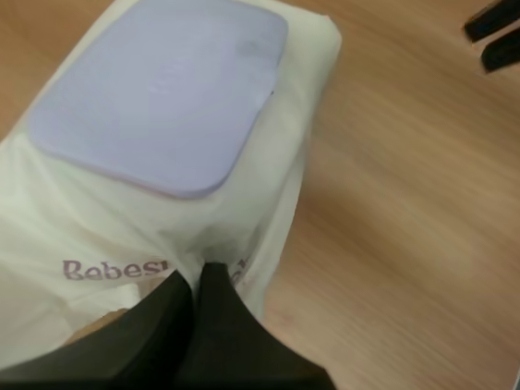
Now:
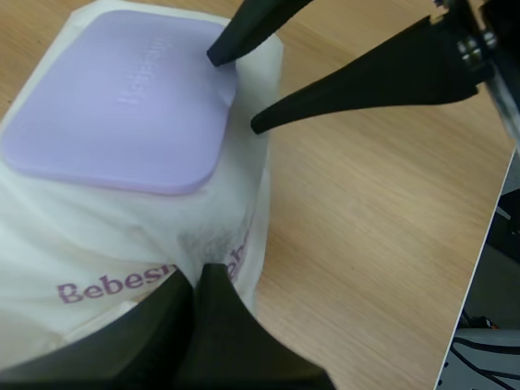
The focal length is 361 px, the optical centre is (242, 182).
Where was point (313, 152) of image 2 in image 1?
[377, 144]
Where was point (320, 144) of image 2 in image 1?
[385, 135]
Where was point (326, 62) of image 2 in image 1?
[391, 47]
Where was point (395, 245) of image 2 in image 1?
[466, 244]
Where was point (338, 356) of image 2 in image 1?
[403, 358]
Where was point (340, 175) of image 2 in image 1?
[406, 168]
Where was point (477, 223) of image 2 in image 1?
out of view
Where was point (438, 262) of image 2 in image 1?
[513, 265]
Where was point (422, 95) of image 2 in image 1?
moved
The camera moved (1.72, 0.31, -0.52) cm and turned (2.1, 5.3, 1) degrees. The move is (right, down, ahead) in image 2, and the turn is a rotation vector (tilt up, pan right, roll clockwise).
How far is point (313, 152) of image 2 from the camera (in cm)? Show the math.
Same point in image 1: (377, 144)
Lens distortion: small
With the camera's turn undone = (377, 144) rotated by (-2.1, -5.3, -1) degrees = (339, 156)
Disparity in x = 339 - 313 = 26 px
Pixels from centre = 339 - 242 = 97 px
Depth = (focal length · move right - pixels from centre · move ahead) / disparity = (361 · 1.72 - 97 · (-0.52)) / 26 = (620.92 - (-50.44)) / 26 = 671.36 / 26 = 25.8 cm
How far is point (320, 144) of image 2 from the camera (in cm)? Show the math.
Same point in image 1: (385, 135)
Lens distortion: small
With the camera's turn undone = (385, 135) rotated by (-2.1, -5.3, -1) degrees = (346, 148)
Disparity in x = 346 - 320 = 26 px
Pixels from centre = 346 - 242 = 104 px
Depth = (focal length · move right - pixels from centre · move ahead) / disparity = (361 · 1.72 - 104 · (-0.52)) / 26 = (620.92 - (-54.08)) / 26 = 675 / 26 = 26.0 cm
